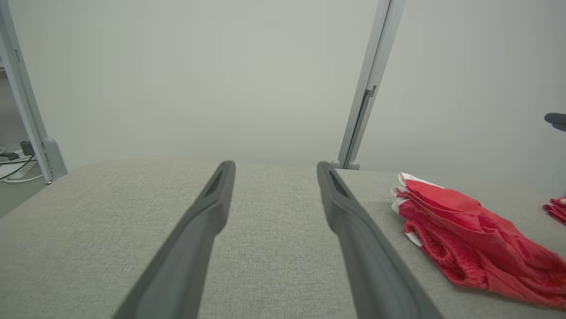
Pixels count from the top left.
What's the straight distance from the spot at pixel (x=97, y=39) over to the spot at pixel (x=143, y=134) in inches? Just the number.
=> 11.1
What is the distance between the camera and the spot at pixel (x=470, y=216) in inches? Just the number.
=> 9.2
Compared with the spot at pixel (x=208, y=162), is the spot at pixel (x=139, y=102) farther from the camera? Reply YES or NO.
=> YES
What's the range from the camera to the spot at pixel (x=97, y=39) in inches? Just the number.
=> 21.9
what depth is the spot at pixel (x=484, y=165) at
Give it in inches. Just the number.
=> 31.1
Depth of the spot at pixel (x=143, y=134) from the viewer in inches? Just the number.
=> 27.0
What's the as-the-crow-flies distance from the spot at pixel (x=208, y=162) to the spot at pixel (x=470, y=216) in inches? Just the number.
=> 16.5
